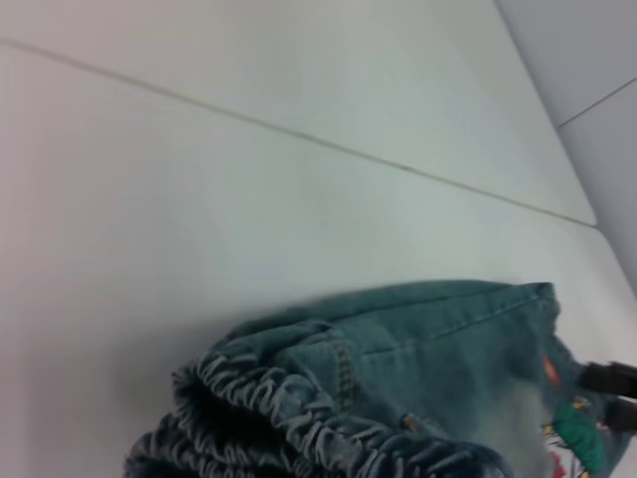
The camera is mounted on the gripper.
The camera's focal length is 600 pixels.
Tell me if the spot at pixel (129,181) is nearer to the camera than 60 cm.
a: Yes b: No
a
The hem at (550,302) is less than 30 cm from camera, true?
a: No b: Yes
a
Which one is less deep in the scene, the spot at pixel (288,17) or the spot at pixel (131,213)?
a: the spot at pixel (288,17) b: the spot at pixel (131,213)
b
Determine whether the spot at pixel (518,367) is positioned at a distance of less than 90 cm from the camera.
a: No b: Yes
b
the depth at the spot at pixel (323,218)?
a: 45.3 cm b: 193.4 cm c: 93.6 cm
a
